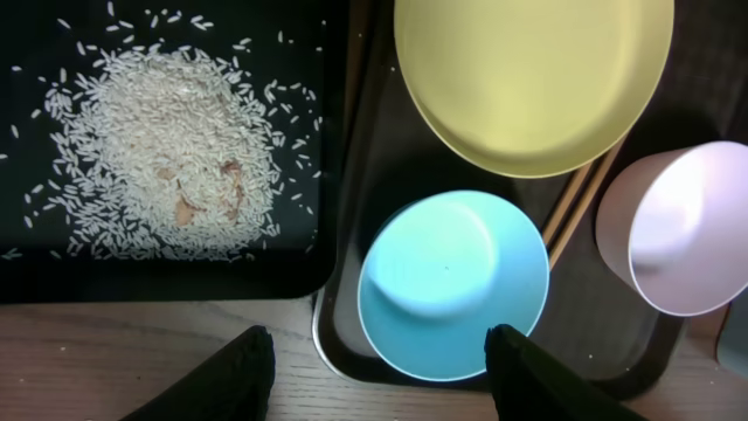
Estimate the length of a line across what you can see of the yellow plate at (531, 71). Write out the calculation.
Real size ≈ 16.5 cm
Edges: (409, 88), (653, 88)
Size in the image = 653 − 409 = 244 px
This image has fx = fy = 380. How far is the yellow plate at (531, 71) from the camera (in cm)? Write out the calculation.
Distance = focal length × real size / size in the image = 380 × 16.5 / 244 = 25.7 cm
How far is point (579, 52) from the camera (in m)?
0.256
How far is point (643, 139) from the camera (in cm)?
28.1
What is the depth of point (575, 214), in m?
0.279
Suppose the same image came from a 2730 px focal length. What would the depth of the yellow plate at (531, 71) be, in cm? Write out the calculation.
Distance = focal length × real size / size in the image = 2730 × 16.5 / 244 = 184.6 cm
